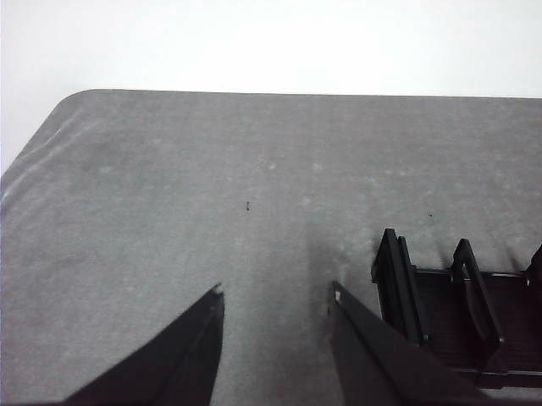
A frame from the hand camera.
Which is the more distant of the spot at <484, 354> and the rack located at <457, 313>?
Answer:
rack located at <457, 313>
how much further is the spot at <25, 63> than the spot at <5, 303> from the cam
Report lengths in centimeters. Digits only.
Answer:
28.1
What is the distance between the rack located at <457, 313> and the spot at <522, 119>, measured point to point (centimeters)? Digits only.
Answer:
42.5
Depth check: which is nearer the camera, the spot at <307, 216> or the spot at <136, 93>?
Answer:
spot at <307, 216>
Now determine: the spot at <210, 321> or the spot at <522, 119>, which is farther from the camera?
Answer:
spot at <522, 119>
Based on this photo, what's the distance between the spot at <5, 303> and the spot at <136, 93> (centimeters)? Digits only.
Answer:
43.3
